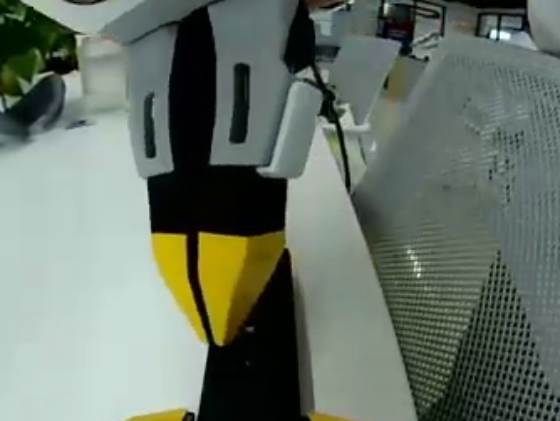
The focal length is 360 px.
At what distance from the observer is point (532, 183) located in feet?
0.48

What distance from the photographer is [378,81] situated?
115.6 centimetres

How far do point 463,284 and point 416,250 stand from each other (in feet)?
0.15

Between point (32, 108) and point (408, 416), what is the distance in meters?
0.63

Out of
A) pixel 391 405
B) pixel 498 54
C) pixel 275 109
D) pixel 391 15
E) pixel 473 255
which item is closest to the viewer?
pixel 275 109

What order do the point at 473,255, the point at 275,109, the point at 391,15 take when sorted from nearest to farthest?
1. the point at 275,109
2. the point at 473,255
3. the point at 391,15

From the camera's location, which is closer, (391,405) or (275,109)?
(275,109)

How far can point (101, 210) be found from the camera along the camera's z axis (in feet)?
0.84

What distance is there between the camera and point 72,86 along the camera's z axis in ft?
2.60

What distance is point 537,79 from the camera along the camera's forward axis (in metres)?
0.16

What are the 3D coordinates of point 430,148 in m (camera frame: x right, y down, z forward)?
(0.105, -0.045, 0.231)

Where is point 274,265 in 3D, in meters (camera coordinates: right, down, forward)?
(-0.002, 0.019, 0.121)

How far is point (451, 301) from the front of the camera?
16.7 cm

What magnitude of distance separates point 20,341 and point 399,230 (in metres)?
0.24

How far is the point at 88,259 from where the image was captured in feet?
0.66

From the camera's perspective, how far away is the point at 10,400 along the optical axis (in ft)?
0.35

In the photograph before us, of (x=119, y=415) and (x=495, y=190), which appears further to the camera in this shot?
(x=495, y=190)

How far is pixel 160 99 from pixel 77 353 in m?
0.12

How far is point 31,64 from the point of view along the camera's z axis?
1.474 ft

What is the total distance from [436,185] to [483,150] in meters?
0.04

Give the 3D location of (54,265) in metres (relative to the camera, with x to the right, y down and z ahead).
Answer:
(-0.145, 0.033, 0.193)

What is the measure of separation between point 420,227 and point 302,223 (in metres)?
0.08

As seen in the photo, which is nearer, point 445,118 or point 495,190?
point 495,190
